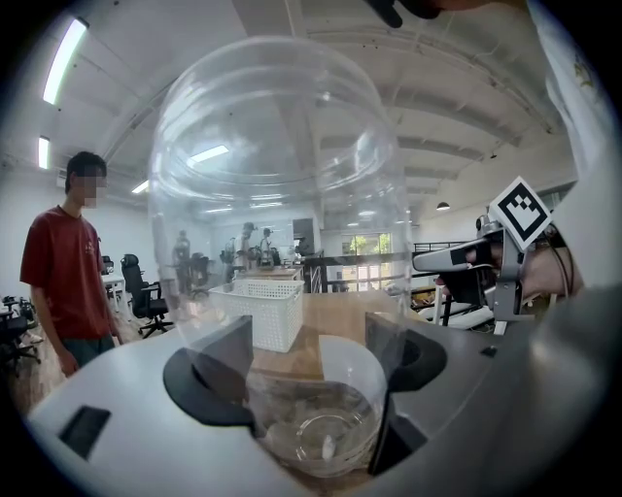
1. What's the depth of pixel column 431, row 160 in this frame?
342 cm
